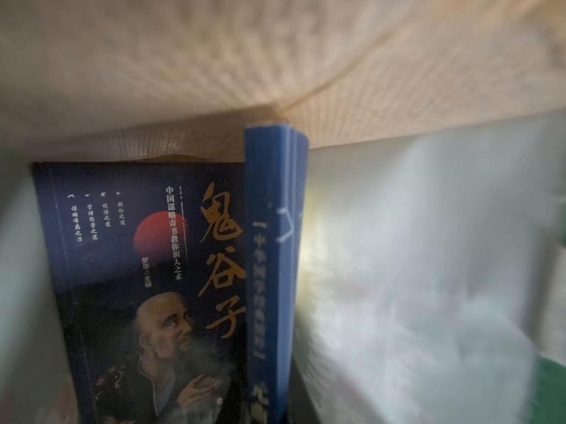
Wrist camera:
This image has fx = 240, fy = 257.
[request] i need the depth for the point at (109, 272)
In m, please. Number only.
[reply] 0.153
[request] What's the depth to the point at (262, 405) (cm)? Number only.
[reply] 6.1
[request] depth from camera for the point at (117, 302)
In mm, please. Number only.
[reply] 158
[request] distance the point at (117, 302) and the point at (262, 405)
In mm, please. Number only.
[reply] 147
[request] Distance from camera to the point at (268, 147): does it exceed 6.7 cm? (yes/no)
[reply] No
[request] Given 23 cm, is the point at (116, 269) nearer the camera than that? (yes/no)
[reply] Yes
